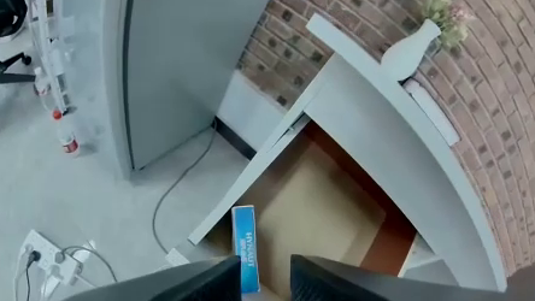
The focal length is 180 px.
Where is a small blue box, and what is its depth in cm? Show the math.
Position in the image: (245, 249)
Endpoints: (242, 206), (248, 293)
Span in pixels = √((248 − 242)² + (293 − 206)²) = 87 px
Real span ≈ 8.2 cm
Depth = focal length × real span / span in pixels = 180 × 8.2 / 87 = 17.0 cm
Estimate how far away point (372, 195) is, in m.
0.385
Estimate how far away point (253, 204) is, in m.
0.320
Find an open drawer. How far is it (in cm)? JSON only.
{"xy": [321, 201], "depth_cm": 35.4}
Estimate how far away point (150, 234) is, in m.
0.635
